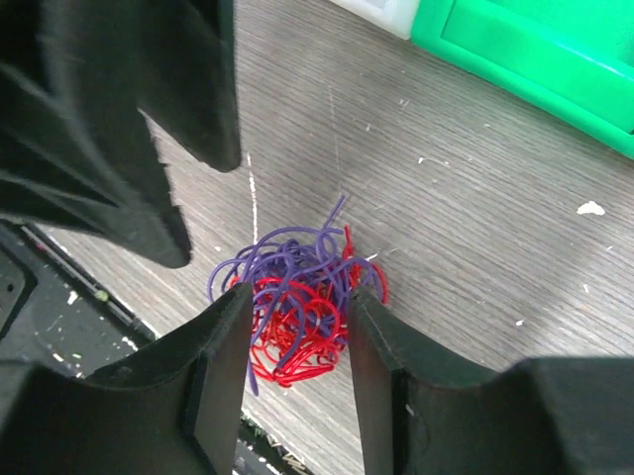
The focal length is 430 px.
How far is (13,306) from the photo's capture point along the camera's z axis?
296 millimetres

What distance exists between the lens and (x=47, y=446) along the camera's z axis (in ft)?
0.119

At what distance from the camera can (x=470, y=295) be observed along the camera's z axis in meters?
0.216

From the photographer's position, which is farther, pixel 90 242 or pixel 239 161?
pixel 90 242

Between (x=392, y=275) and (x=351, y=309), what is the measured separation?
0.103 m

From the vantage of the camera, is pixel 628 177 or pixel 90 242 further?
pixel 90 242

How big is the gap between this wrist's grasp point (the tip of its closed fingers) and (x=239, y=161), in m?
0.060

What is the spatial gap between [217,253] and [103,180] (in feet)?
0.515

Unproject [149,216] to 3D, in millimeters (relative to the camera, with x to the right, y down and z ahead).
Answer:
(-46, -6, 117)

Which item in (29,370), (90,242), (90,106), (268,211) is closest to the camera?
(29,370)

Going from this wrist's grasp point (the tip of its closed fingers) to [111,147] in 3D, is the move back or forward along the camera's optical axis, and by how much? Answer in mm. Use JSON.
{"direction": "back", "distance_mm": 62}

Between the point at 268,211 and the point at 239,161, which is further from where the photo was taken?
the point at 268,211

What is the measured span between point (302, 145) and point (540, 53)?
126 millimetres

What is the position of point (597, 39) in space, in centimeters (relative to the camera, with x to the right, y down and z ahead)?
(13.5, -9.5, 20.8)

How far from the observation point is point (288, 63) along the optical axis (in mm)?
259

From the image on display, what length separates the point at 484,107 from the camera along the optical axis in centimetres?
22.3

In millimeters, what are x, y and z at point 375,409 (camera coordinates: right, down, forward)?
(12, 35, 87)

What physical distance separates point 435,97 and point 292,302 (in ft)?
0.443

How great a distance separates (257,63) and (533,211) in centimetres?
18.0

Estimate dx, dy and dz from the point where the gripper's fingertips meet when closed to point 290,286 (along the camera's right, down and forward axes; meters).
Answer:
(-0.004, 0.001, 0.036)

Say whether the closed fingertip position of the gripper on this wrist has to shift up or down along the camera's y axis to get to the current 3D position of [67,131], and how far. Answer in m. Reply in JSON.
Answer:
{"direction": "up", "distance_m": 0.044}

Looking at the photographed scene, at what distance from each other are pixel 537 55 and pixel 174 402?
190 millimetres

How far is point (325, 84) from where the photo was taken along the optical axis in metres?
0.251

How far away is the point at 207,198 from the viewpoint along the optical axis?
0.875 ft

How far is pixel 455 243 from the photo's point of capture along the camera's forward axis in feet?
0.724

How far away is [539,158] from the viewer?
0.699 ft

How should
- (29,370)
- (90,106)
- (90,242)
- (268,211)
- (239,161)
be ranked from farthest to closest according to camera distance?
(90,242) > (268,211) > (239,161) > (90,106) > (29,370)
